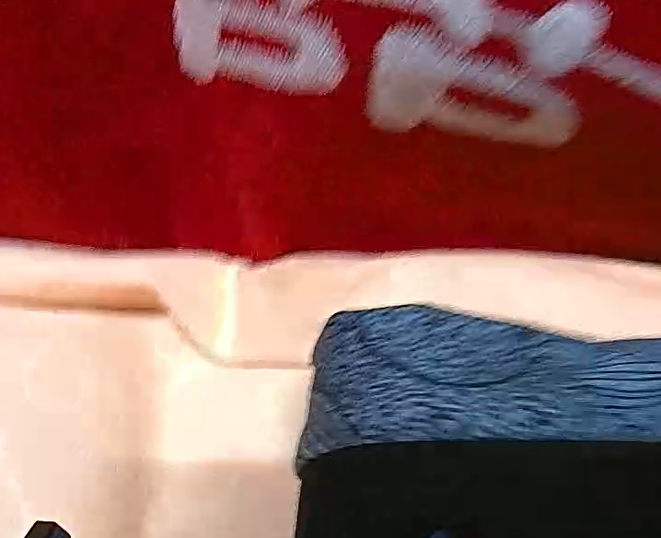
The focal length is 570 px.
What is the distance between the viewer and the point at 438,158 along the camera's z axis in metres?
0.222

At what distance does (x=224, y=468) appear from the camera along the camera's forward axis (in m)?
0.201

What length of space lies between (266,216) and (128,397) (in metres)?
0.095

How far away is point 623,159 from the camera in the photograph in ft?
0.700

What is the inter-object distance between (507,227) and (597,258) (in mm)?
49

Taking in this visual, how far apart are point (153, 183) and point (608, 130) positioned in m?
0.187

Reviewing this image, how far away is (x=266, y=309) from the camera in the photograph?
233 mm

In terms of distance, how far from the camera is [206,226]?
24.2 centimetres

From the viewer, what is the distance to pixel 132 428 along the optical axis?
0.209 metres

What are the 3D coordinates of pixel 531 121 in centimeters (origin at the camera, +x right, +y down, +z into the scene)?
(7.7, -5.8, 20.3)

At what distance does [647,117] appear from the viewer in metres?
0.194

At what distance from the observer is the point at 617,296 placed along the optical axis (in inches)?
8.94

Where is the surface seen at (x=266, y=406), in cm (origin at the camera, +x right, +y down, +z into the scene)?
(-2.5, 5.3, 21.4)

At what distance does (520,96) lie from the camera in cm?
19.5

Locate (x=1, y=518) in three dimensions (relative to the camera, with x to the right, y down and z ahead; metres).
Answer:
(-0.133, 0.098, 0.185)

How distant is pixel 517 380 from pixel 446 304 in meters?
0.048

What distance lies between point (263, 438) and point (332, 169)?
110 mm

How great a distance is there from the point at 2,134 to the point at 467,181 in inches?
7.61
